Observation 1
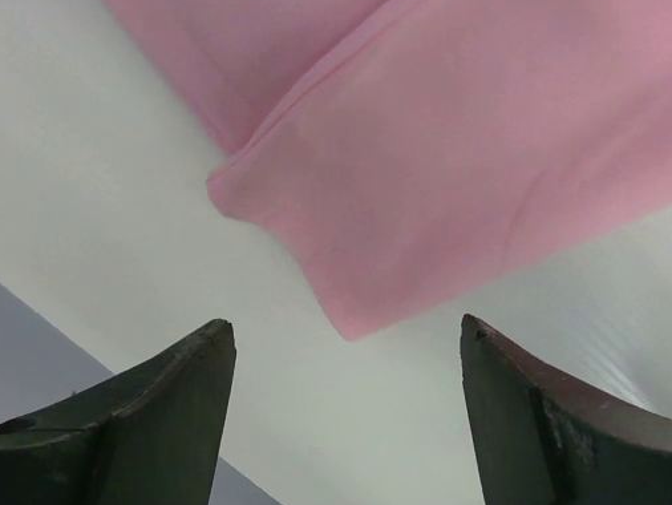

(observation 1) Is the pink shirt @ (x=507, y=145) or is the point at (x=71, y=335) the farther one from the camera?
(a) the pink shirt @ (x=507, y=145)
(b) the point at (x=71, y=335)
(b)
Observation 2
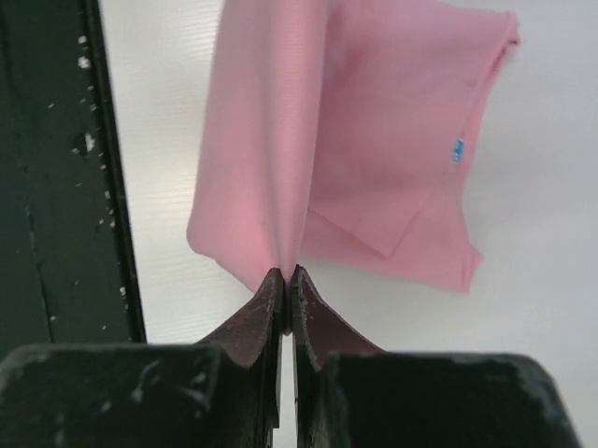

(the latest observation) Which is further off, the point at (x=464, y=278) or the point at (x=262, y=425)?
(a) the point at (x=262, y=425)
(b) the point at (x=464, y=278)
(b)
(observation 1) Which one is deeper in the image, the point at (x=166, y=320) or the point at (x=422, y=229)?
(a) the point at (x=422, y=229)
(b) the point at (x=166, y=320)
(b)
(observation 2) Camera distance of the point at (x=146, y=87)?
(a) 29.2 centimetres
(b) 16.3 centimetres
(a)
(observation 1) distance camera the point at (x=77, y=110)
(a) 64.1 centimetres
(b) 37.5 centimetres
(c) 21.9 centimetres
(c)
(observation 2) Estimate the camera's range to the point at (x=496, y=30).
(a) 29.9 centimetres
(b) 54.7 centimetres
(a)
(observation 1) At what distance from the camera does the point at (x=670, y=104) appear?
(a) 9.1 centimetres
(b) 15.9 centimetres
(b)
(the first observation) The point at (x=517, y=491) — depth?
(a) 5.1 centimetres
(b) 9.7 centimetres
(b)
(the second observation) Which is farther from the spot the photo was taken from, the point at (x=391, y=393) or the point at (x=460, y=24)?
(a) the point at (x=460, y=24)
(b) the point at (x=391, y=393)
(a)
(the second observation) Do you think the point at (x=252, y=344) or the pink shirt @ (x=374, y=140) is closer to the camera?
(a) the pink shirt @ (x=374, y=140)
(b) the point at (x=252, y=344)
(b)
